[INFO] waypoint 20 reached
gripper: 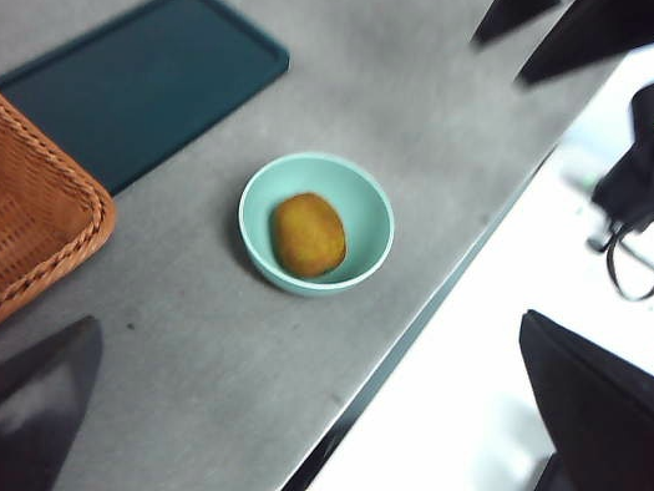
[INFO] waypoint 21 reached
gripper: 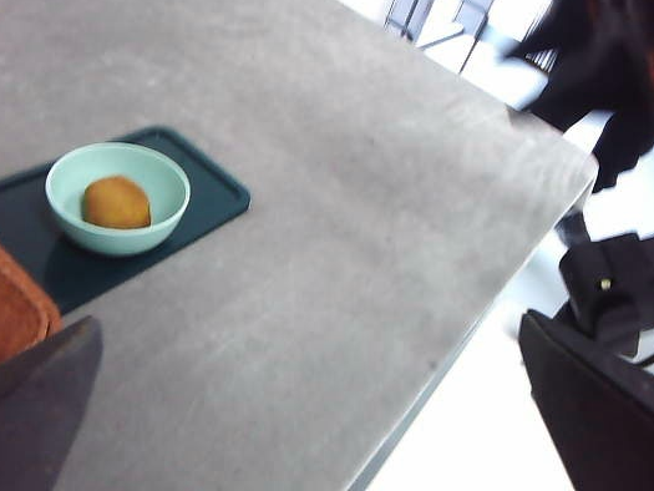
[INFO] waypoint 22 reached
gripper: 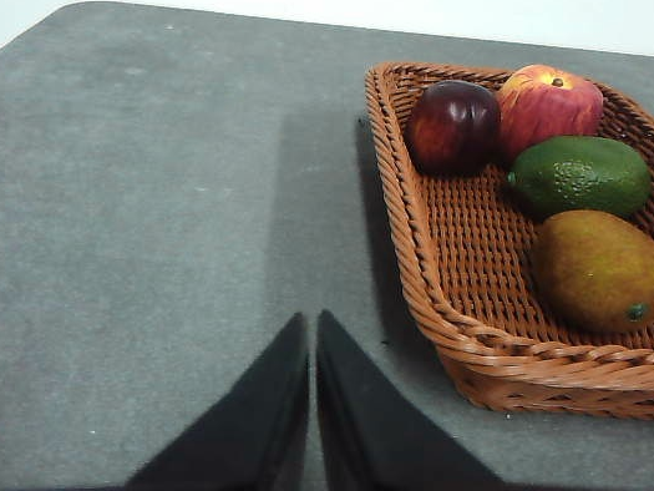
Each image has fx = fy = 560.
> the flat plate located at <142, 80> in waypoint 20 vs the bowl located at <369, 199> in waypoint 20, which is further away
flat plate
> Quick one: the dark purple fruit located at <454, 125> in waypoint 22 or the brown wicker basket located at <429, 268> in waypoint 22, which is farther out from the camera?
dark purple fruit
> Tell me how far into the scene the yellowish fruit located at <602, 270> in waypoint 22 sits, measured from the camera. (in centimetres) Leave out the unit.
25.5
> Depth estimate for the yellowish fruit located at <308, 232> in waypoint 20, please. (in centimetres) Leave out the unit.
44.2
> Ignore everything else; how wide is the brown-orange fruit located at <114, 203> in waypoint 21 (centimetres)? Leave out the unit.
5.6
